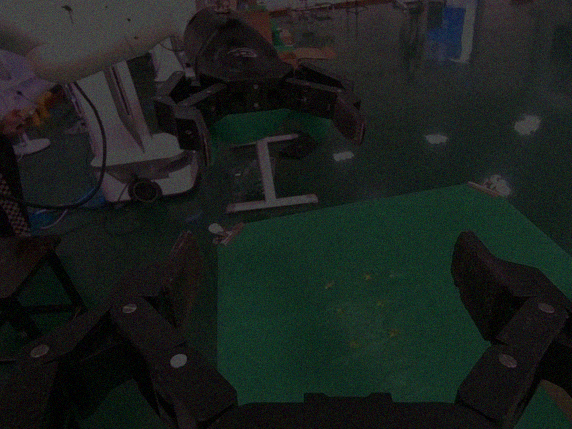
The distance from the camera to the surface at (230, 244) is 76 centimetres.
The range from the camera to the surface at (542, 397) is 46 centimetres.
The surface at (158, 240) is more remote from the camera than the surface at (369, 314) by 143 centimetres.
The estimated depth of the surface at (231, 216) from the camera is 215 centimetres.
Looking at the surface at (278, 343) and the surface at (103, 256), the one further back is the surface at (103, 256).
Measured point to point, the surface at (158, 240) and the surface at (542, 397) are 183 centimetres apart.
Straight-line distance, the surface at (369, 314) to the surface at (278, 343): 14 centimetres.
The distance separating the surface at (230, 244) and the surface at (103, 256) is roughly 142 centimetres.
